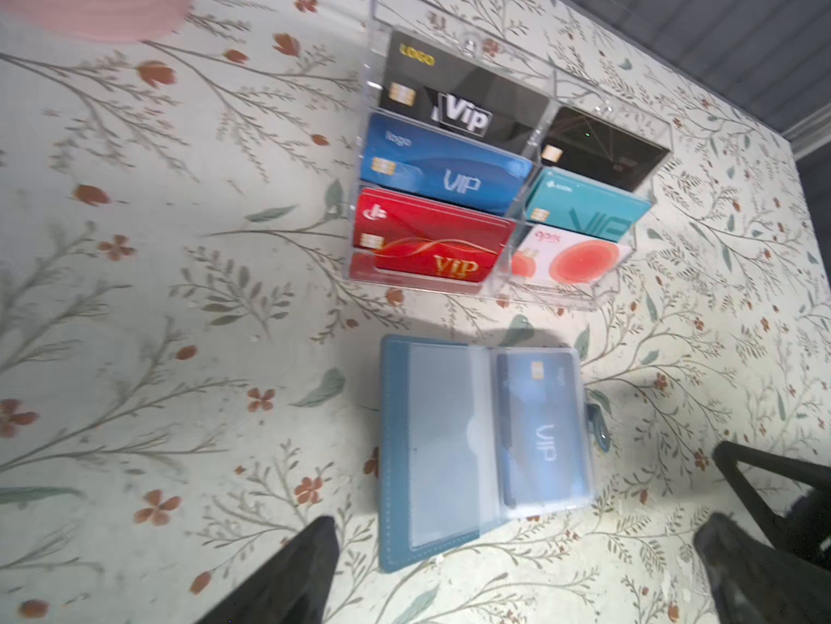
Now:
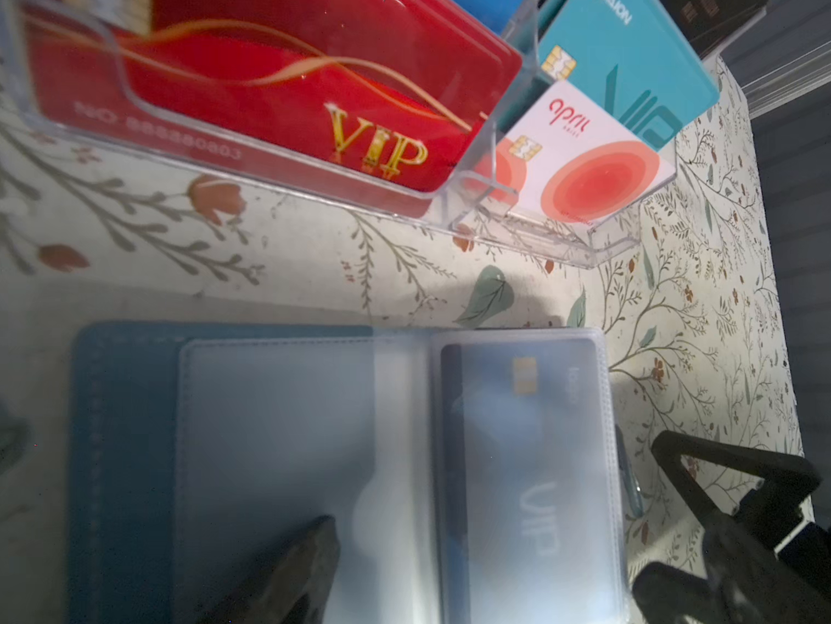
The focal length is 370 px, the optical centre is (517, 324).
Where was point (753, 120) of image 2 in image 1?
[801, 159]
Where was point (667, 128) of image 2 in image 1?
[621, 225]
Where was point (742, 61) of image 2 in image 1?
[781, 110]
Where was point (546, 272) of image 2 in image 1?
[558, 315]
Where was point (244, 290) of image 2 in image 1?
[404, 332]
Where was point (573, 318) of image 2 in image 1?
[579, 344]
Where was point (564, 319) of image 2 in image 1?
[571, 344]
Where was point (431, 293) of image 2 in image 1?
[484, 330]
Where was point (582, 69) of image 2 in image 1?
[553, 213]
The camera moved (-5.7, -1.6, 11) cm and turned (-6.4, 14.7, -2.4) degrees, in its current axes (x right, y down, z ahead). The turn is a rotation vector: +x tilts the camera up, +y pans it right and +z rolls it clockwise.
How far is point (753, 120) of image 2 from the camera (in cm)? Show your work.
In image 1: (801, 159)
Lens distortion: small, but non-square pixels can throw off triangulation
Depth ≈ 63.2 cm
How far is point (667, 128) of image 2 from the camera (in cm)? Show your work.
In image 1: (621, 225)
Lens distortion: small, but non-square pixels can throw off triangulation
Depth ≈ 16.4 cm
